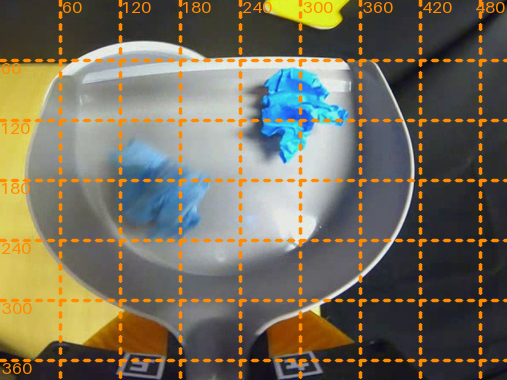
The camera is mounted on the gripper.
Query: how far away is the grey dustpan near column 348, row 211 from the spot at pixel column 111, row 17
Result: 48.3 centimeters
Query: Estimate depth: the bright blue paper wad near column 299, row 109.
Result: 14.6 centimeters
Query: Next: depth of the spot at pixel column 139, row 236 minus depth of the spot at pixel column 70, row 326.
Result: -19.8 centimeters
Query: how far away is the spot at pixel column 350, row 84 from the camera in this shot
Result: 15.7 centimeters
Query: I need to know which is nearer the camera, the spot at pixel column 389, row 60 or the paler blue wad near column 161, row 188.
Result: the paler blue wad near column 161, row 188
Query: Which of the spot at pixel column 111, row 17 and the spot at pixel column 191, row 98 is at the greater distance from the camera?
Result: the spot at pixel column 111, row 17
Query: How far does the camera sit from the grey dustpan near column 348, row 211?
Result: 14.7 centimeters
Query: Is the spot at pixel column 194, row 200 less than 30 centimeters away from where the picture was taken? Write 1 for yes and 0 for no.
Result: 1
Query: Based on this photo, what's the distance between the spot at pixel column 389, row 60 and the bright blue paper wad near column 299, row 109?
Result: 48.1 centimeters
